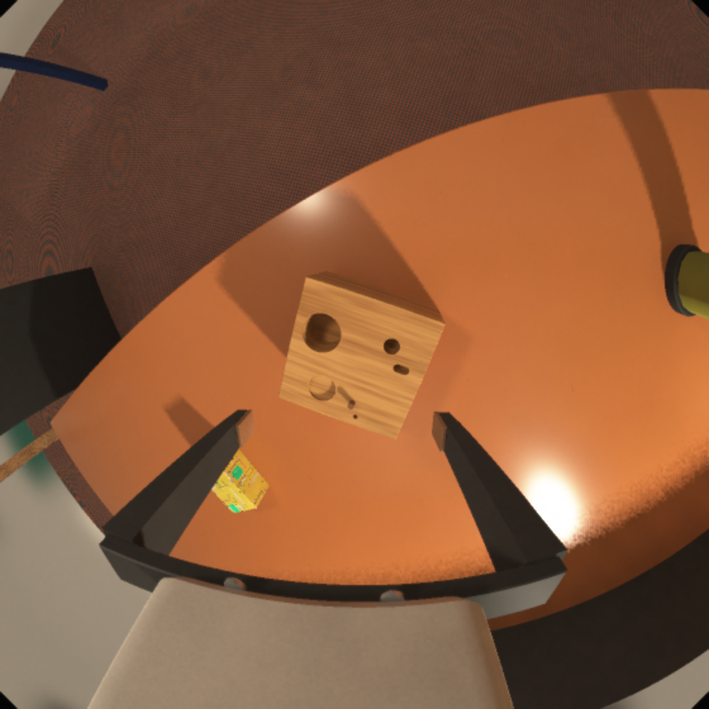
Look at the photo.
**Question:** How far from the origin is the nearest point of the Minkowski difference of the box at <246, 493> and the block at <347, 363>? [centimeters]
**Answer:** 16.6

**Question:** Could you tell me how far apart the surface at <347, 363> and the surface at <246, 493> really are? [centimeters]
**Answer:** 25.7

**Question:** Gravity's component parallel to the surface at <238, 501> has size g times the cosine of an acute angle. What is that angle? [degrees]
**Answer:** 89

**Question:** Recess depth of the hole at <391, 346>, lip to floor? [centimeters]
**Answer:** 1.6

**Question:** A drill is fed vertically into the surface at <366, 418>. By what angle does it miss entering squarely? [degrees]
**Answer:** 0

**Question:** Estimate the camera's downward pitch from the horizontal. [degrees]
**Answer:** 68

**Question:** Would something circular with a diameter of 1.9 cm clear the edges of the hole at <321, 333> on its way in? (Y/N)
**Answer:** Y

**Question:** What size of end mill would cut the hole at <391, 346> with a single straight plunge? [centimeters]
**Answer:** 1.4

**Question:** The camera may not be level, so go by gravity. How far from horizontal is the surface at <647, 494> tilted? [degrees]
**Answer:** 0

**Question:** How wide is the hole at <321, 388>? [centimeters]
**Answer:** 2.6

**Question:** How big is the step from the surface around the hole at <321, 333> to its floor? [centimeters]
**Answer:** 3.0

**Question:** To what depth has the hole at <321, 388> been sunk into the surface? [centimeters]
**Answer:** 0.3

